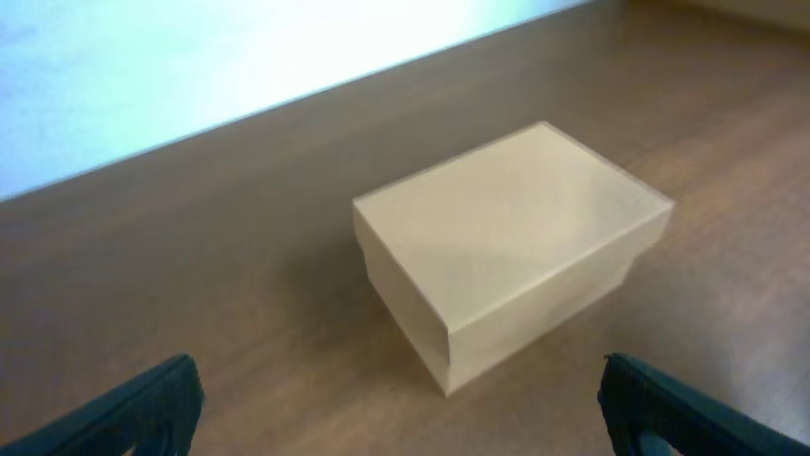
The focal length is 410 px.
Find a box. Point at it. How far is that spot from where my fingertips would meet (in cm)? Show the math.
Where the fingertips would meet: at (401, 374), depth ≈ 9.5 cm
Box: at (501, 236), depth ≈ 28.5 cm
Ahead = object depth - fingertip depth = 28.5 - 9.5 = 19.0 cm
Right of the fingertips ≈ 6.7 cm
Down from the fingertips ≈ -2.9 cm
Distance = √(ahead² + right² + down²) = √(19.0² + 6.7² + (-2.9)²) = 20.4 cm
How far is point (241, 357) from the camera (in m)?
0.342
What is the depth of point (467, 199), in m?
0.313
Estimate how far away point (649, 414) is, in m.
0.077
